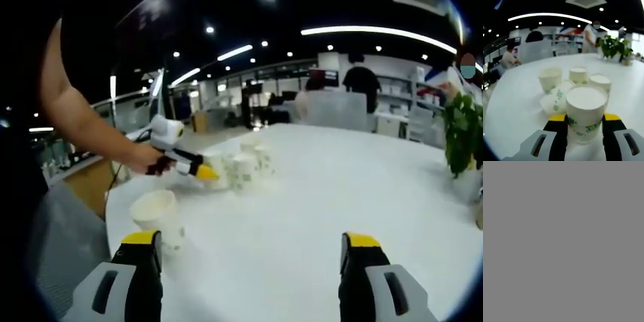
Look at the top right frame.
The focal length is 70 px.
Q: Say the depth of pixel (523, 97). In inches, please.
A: about 9.6 inches
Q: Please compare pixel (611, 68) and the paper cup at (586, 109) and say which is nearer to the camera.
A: the paper cup at (586, 109)
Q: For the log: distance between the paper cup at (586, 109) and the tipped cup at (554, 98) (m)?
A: about 0.084 metres
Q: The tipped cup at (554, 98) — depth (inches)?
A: about 5.6 inches
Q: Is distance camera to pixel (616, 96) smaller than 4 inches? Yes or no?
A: no
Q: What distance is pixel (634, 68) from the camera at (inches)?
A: about 18.3 inches
